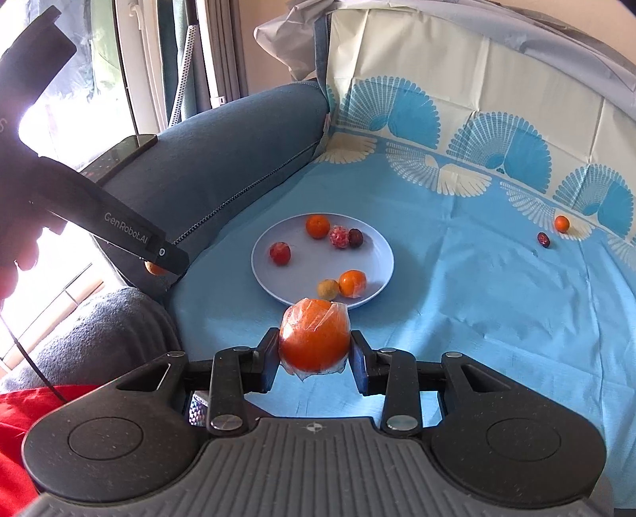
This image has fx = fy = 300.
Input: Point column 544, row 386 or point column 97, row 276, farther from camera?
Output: Point column 97, row 276
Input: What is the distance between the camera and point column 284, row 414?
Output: About 28.3 cm
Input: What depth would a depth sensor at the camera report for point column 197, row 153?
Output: About 41.7 cm
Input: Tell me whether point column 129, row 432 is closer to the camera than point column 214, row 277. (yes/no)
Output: Yes
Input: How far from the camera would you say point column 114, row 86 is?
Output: About 98.8 cm
